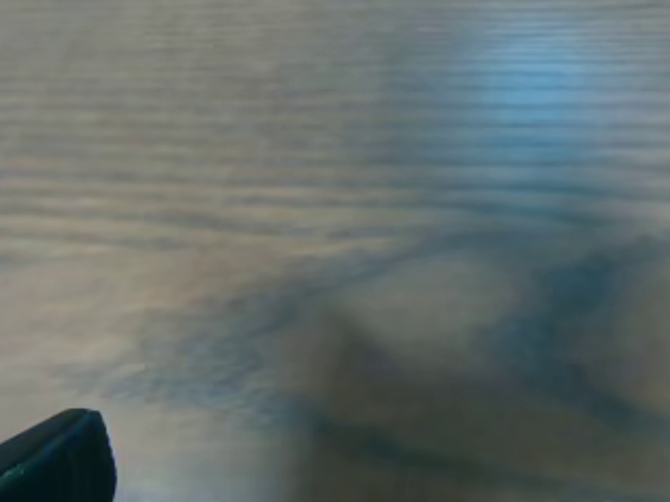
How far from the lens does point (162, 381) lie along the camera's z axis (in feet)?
0.66

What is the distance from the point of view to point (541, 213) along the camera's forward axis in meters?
0.20

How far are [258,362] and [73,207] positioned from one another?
0.258 feet

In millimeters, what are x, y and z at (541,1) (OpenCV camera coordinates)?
(72, -88, 231)

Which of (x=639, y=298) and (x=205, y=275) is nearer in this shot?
(x=639, y=298)

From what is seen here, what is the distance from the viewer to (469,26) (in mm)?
231

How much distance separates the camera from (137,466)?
0.19 metres

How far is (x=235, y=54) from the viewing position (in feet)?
0.78

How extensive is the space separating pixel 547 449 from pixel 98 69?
189 mm

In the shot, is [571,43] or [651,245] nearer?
[651,245]

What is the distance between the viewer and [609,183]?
204mm

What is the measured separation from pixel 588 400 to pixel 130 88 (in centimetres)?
17.5

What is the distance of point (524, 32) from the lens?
8.94 inches

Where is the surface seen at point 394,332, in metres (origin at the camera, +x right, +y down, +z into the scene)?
(0.017, 0.023, 0.197)

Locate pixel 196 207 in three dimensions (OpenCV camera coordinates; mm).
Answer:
(-42, -14, 219)

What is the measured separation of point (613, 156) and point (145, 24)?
6.55 inches

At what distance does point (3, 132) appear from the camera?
0.781 ft

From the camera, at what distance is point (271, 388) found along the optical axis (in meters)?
0.20

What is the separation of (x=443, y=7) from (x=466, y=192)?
2.85 inches

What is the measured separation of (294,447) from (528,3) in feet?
0.54

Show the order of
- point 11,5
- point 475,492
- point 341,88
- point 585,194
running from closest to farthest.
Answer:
point 475,492
point 585,194
point 341,88
point 11,5

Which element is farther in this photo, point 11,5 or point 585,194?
point 11,5

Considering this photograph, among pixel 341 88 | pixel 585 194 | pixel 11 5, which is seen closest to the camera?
pixel 585 194
